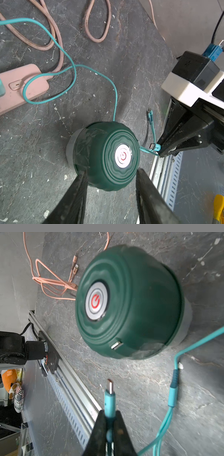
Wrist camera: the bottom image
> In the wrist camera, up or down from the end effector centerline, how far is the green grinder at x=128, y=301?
3.0 inches up
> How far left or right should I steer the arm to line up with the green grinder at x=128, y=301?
0.4 inches right
